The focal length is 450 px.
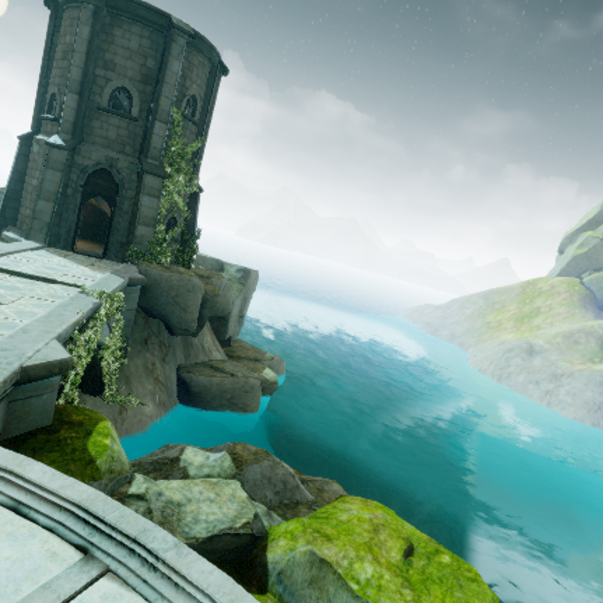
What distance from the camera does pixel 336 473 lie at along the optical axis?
3015cm

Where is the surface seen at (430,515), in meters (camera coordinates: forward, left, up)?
(29.16, -8.51, -14.13)

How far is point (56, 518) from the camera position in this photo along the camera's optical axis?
12.4 feet

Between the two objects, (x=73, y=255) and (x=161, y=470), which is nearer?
(x=161, y=470)

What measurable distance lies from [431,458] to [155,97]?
28.9 metres

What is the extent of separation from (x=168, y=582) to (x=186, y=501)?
15.6ft

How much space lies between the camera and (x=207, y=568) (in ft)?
11.4

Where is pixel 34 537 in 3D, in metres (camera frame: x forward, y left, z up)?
(3.61, 2.14, -1.90)

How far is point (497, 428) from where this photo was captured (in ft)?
114

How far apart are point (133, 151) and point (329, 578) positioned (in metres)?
17.0

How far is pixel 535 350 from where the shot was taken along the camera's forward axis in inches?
1683

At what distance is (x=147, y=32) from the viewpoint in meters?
17.6

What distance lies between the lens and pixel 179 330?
18.5m

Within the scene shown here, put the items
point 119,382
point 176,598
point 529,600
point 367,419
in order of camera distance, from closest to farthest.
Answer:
point 176,598 → point 119,382 → point 529,600 → point 367,419

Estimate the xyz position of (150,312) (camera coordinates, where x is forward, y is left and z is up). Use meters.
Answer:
(18.00, 6.01, -0.47)

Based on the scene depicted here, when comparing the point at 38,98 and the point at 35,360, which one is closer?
the point at 35,360

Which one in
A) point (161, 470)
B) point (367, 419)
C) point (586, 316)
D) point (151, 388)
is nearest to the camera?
point (161, 470)

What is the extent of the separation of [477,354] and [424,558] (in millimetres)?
43069

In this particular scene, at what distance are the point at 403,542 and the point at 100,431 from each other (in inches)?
226

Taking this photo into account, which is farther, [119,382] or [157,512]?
[119,382]

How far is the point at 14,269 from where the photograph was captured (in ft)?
40.4

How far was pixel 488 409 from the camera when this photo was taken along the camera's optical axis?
38365mm

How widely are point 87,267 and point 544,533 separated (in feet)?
93.2
